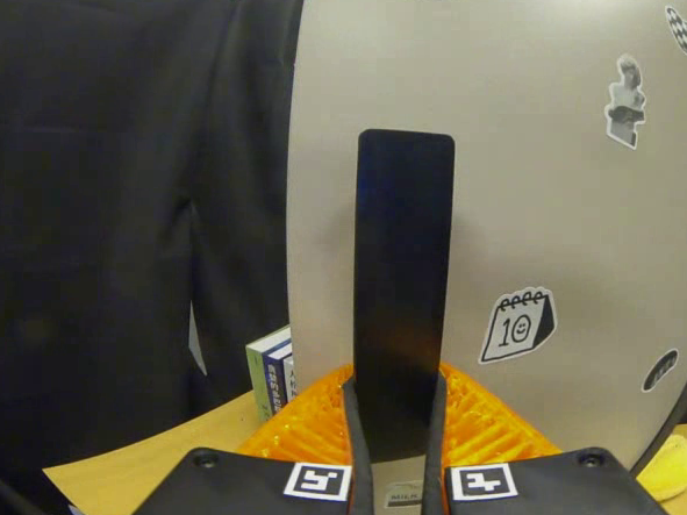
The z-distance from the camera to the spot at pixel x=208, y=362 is 1114 mm.
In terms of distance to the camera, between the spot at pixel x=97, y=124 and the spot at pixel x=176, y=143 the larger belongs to the spot at pixel x=176, y=143.
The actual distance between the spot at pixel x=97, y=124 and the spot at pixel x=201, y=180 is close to 366 mm.
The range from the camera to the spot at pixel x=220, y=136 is 986 mm.
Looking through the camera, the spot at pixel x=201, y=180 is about 1030 mm away.
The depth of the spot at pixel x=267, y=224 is 931 mm.
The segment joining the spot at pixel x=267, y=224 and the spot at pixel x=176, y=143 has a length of 404 mm.
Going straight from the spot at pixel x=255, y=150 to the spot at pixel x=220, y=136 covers 151 mm.
